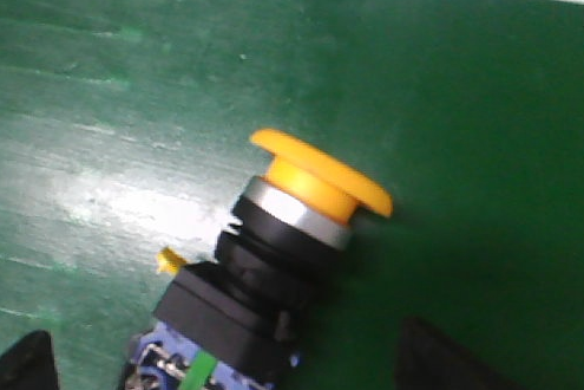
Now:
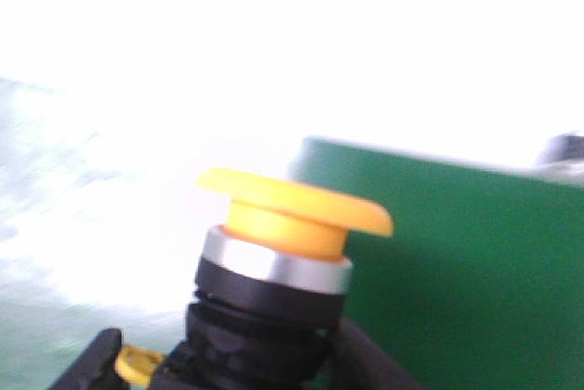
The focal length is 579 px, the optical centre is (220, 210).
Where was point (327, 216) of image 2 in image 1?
moved
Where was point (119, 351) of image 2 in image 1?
on the gripper
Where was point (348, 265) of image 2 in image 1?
moved
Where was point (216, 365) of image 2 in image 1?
moved
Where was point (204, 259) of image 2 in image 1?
moved
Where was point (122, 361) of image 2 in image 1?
on the gripper
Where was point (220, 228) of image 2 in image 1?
moved
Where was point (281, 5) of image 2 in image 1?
out of view
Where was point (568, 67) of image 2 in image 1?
out of view
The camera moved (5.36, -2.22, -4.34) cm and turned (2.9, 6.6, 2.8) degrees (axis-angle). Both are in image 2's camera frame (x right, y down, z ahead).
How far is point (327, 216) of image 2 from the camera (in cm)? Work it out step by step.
Same point in image 1: it moved, so can't triangulate
Depth: about 9.9 cm
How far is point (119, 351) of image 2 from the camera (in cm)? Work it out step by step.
Same point in image 1: it moves with the camera, so can't triangulate
Depth: about 10.4 cm
